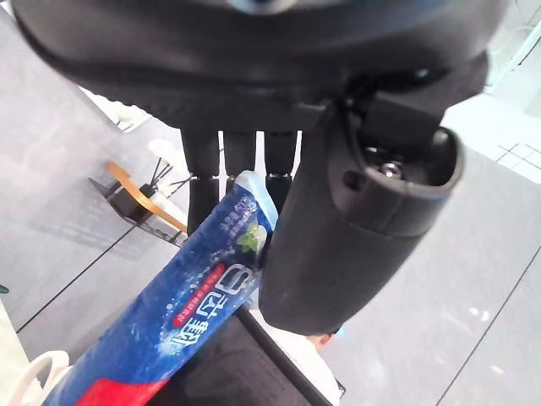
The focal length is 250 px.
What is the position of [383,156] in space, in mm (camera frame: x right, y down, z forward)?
(23, -12, 54)

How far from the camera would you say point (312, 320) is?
0.260 feet

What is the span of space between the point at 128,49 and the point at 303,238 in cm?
5.2

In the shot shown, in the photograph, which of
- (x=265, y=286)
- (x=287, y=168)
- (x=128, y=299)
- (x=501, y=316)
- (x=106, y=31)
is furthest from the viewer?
(x=501, y=316)

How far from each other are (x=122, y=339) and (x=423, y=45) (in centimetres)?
11.9

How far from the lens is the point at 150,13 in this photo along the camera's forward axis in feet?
0.126

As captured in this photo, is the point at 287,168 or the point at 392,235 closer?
the point at 392,235

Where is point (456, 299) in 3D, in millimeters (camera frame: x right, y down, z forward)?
(905, 432, 1254)

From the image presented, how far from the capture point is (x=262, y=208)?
0.092 metres

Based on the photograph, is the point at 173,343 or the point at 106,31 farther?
the point at 173,343

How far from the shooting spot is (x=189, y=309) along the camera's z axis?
3.62 inches

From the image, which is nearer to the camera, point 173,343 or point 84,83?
point 84,83

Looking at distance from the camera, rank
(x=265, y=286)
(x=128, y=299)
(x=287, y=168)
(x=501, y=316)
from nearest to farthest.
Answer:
(x=265, y=286) → (x=287, y=168) → (x=128, y=299) → (x=501, y=316)

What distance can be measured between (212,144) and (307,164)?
0.215ft

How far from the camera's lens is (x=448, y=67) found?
0.148 ft

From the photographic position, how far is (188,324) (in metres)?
0.093

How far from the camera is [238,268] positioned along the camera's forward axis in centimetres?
9.3

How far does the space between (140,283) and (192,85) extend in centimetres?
82.7

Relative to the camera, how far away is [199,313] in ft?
0.307

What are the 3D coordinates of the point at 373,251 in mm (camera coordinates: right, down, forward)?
(23, 9, 58)

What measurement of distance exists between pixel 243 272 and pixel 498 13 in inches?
3.53

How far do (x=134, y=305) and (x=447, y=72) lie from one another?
115mm

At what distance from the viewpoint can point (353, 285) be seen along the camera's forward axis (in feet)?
0.217
